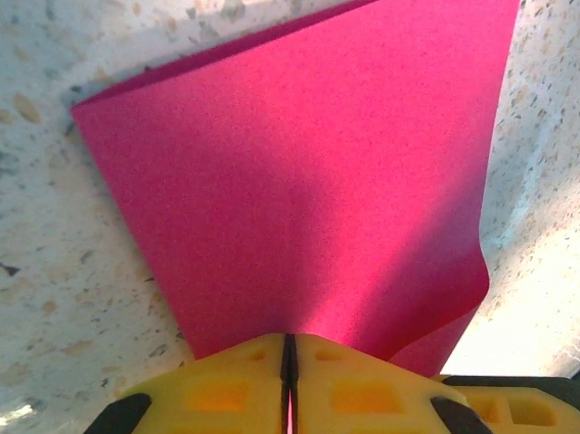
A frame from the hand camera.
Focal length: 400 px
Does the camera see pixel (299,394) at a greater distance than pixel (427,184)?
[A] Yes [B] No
B

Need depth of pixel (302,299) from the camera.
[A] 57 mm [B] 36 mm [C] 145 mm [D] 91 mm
D

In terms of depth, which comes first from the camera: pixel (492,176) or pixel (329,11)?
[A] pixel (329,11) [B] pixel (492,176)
A

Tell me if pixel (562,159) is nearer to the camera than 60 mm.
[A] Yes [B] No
B

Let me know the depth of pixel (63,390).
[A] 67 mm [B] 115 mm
A

